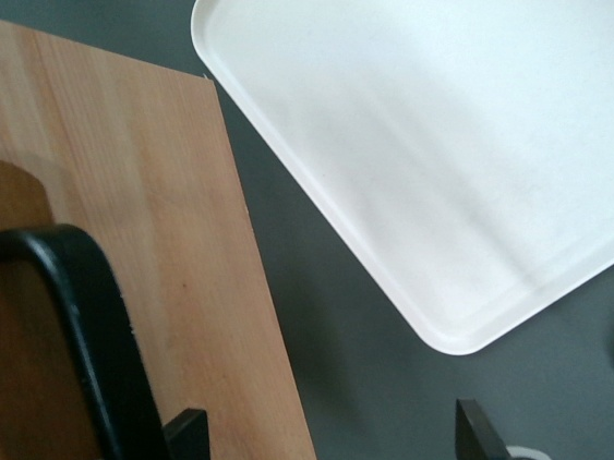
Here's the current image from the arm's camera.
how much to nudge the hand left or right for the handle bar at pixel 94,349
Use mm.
46 millimeters left
